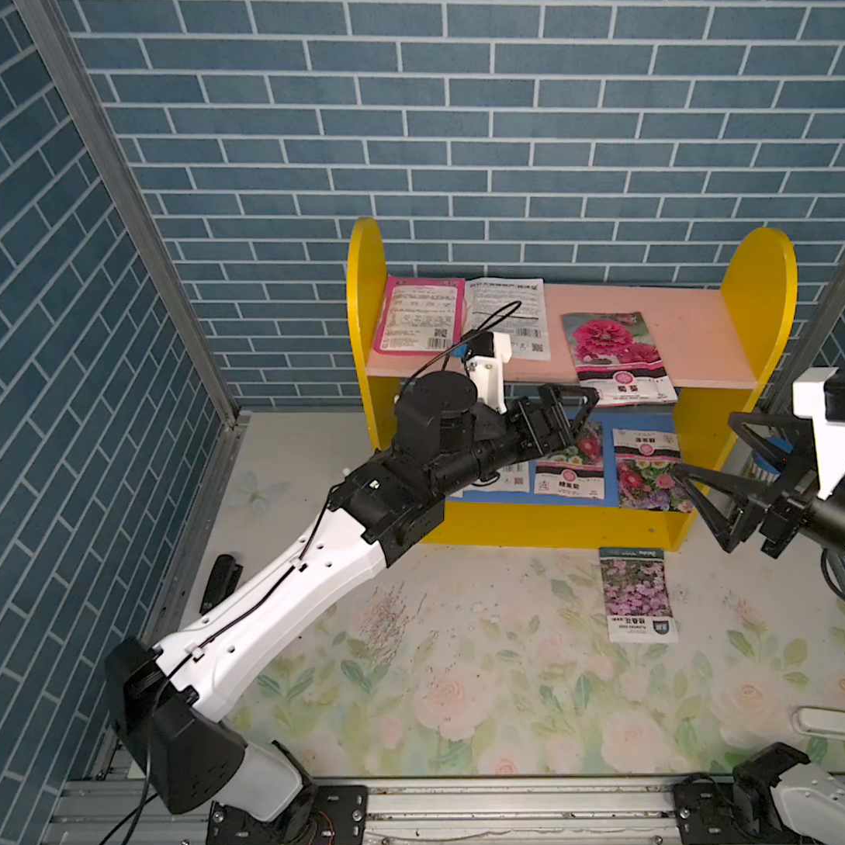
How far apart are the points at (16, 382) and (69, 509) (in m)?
0.184
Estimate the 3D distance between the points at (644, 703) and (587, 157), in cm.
82.7
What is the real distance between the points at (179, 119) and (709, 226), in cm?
83.5
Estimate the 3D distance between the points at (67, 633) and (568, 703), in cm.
71.0
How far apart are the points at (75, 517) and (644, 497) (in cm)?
83.5
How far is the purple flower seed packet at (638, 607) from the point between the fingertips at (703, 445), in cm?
50.6
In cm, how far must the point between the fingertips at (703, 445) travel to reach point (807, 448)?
8.5
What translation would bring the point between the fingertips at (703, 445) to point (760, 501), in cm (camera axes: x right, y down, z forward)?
0.4, 4.3, -9.7
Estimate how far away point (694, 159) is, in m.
0.874
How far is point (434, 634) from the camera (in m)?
0.918
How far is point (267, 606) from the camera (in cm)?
44.3
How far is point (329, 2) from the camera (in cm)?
72.4
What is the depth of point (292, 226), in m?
0.947
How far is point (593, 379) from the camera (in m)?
0.702
